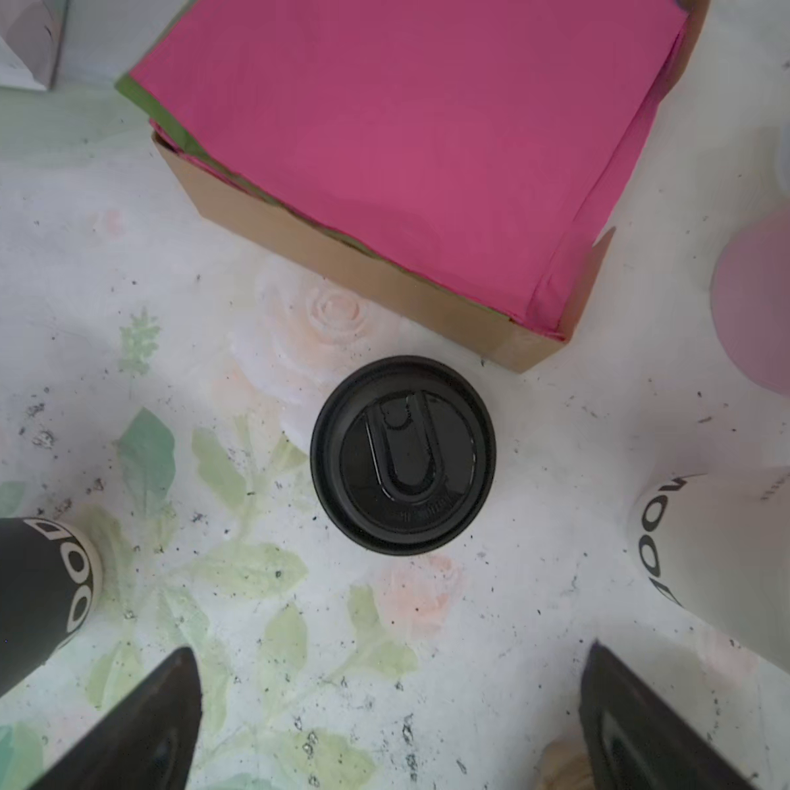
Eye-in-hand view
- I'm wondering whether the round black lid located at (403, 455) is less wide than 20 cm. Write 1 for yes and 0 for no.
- 1
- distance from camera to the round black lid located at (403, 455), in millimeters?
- 211 mm or so.
